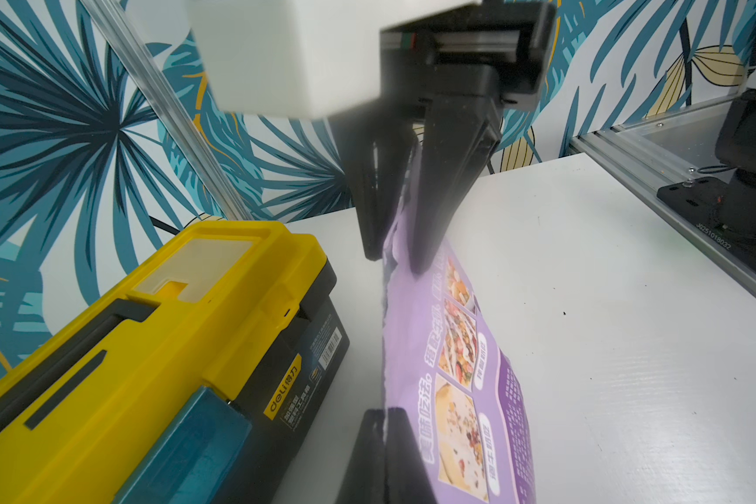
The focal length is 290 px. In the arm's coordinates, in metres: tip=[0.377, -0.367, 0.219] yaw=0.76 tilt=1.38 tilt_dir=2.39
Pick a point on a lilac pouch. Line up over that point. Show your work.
Lilac pouch: at (449, 379)
Where the gripper would land: below the image
Offset right in the image ≈ 0.021 m
Offset up in the image ≈ 0.030 m
Image right, in the arm's axes = (cos(yaw), sin(yaw)) = (cos(0.76), sin(0.76)) = (0.725, 0.689)
Image up, in the arm's axes = (-sin(yaw), cos(yaw)) = (-0.689, 0.725)
Move = offset right × image right + offset up × image up = 0.021 × (0.725, 0.689) + 0.030 × (-0.689, 0.725) = (-0.005, 0.036) m
Target = tip + move = (0.377, -0.367) + (-0.005, 0.036) = (0.372, -0.331) m
Distance to move = √((-0.005)² + 0.036²) = 0.036 m
Lined up before moving (within 0.02 m)? 0.036 ≥ 0.02, so no
